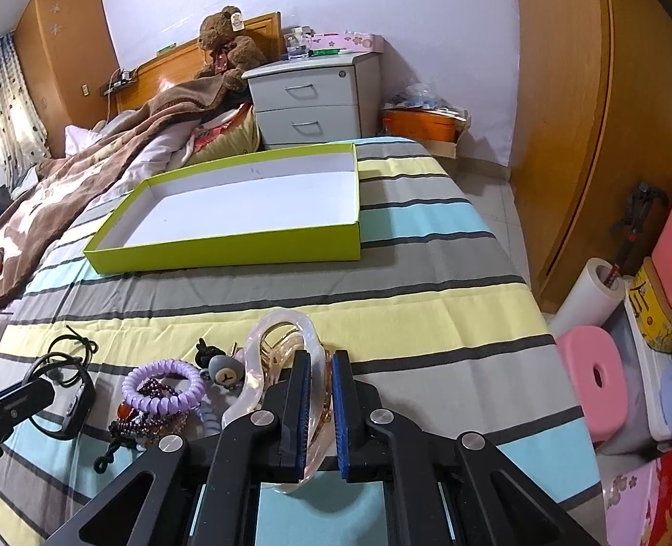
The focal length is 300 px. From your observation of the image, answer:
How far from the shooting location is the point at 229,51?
0.898 metres

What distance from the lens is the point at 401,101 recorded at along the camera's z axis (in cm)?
109.9

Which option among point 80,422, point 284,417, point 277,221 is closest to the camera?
point 284,417

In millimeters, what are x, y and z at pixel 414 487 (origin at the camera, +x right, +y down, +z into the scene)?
(18, 47, 51)

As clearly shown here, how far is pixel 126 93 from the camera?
4.641ft

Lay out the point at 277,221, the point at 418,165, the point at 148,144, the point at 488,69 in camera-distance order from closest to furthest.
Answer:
the point at 277,221 < the point at 418,165 < the point at 148,144 < the point at 488,69

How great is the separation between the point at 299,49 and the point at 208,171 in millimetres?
962

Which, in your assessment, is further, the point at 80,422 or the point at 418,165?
the point at 418,165

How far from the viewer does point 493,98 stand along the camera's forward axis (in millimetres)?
1005

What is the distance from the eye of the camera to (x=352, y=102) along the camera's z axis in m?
0.841

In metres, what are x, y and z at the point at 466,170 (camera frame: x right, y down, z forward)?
(0.644, -0.503, 1.292)

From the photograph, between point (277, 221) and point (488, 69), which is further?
point (488, 69)

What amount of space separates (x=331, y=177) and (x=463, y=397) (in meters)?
0.251

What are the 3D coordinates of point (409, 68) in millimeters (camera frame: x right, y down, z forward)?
(335, -895, 1044)

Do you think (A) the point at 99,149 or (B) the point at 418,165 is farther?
(A) the point at 99,149

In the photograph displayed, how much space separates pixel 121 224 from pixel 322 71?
799mm

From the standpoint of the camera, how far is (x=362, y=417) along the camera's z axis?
0.078m

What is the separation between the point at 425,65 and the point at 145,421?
4.652 ft

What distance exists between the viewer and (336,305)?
189 millimetres

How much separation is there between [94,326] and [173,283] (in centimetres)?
9.0

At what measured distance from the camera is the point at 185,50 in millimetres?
1157

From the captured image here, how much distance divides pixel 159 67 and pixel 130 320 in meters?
1.928

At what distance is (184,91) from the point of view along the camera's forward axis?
904 millimetres
